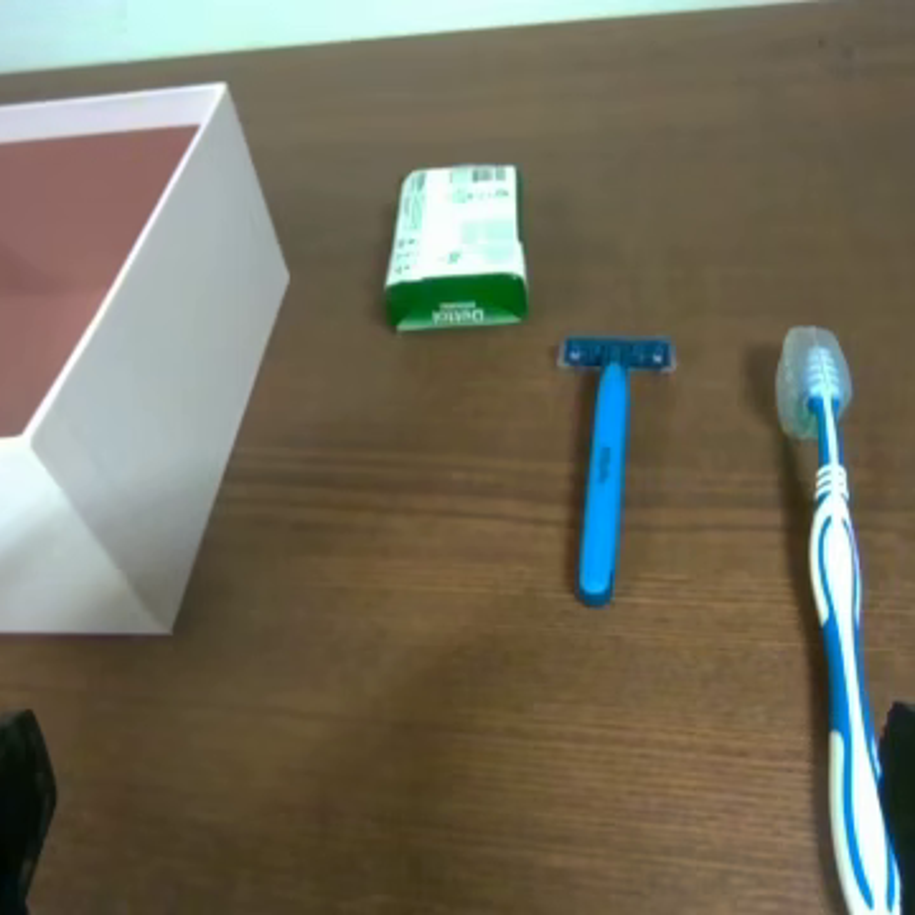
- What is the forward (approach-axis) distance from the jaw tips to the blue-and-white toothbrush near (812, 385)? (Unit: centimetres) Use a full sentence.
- Ignoring sideways offset, the blue-and-white toothbrush near (812, 385) is ahead of the fingertips along the gripper's axis by 18.4cm.
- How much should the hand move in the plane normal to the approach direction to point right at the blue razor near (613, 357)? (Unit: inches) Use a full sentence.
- It's 2.4in to the right and 1.0in down in the gripper's frame.
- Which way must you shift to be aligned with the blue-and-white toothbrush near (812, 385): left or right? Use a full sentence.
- Compared with the jaws, the blue-and-white toothbrush near (812, 385) is off to the right.
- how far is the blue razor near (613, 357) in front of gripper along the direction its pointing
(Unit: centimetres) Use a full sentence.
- The forward offset of the blue razor near (613, 357) from the gripper's fingertips along the gripper's pointing direction is 22.6cm.
